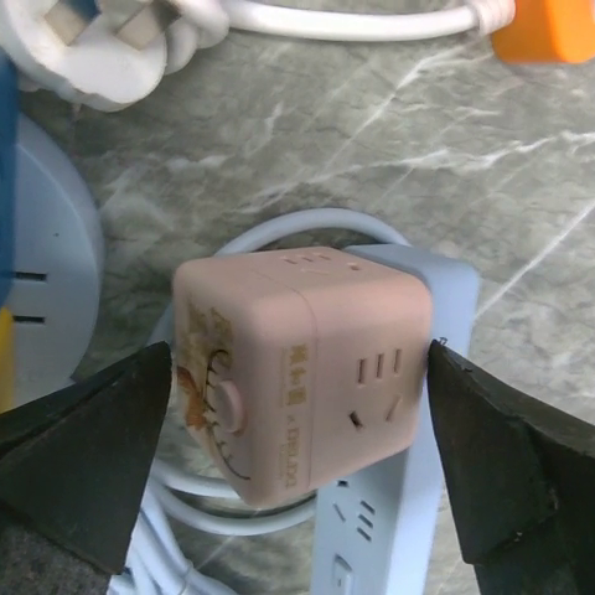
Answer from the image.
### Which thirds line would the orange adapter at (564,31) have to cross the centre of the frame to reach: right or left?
left

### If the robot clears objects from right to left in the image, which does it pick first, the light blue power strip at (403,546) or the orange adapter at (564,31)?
the orange adapter

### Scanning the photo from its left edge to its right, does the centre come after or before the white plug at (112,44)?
after

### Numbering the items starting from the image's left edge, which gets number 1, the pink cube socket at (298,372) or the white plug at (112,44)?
the white plug

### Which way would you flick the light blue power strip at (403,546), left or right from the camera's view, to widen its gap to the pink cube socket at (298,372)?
right

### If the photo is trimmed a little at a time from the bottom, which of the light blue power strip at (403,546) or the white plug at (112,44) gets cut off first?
the light blue power strip

